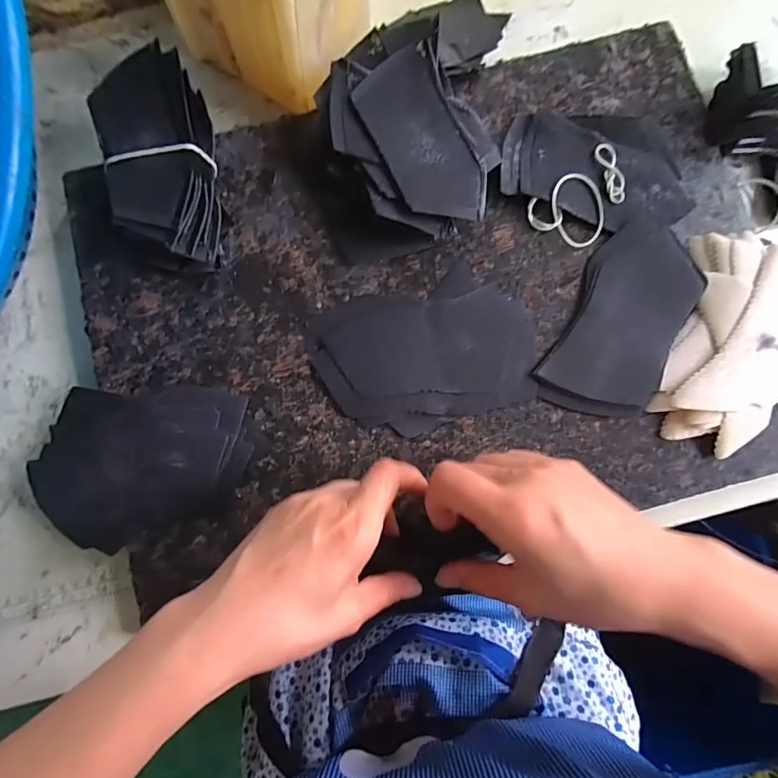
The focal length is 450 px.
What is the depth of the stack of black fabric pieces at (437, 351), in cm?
32.8
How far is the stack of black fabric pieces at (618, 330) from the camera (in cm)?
32.6
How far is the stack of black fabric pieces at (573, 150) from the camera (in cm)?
34.2
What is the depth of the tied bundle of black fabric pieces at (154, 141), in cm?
32.7
